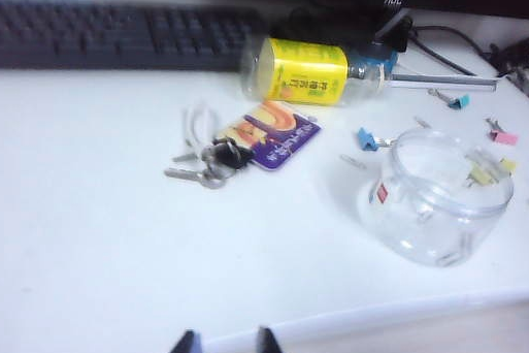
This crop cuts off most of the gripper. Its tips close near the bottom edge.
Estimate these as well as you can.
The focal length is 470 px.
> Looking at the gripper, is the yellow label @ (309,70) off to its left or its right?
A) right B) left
A
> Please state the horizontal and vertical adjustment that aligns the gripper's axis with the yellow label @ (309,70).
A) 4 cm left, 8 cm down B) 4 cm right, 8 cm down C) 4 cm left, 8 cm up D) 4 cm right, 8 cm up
B
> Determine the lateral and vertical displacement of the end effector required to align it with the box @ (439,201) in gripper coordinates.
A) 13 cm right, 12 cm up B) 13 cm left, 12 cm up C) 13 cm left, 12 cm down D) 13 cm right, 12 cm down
D
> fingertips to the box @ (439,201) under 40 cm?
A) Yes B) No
A
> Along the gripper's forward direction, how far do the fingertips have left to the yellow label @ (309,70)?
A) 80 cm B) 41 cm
B
